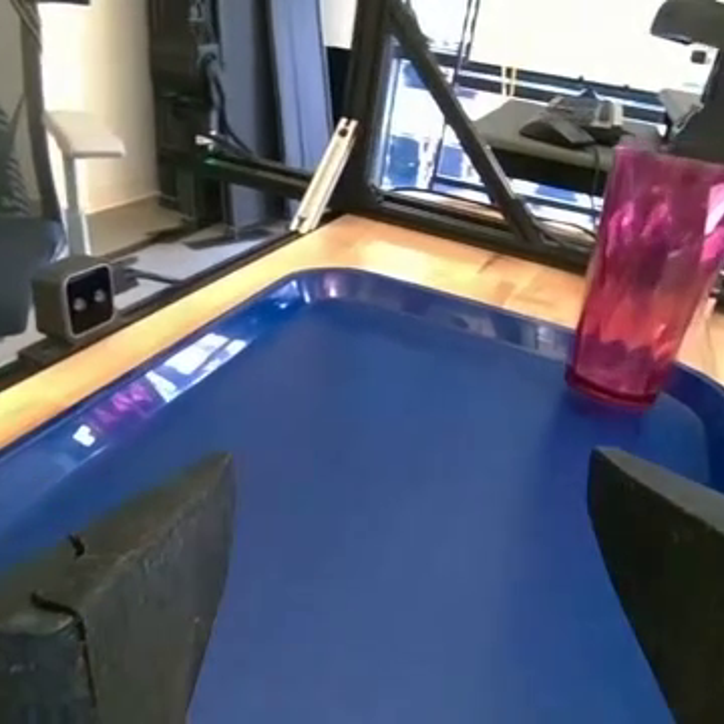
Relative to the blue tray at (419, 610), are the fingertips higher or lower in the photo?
The fingertips are higher in the photo.

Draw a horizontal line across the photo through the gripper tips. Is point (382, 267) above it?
Yes.

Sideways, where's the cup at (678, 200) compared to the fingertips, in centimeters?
18.2 centimeters right, roughly.

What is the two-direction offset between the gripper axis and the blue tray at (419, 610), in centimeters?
Go 1.7 centimeters right and 15.0 centimeters down.

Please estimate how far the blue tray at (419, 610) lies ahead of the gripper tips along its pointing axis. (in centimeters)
About 14.0 centimeters, forward only.

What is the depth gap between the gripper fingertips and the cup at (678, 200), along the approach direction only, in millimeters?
Around 304 millimeters to go.

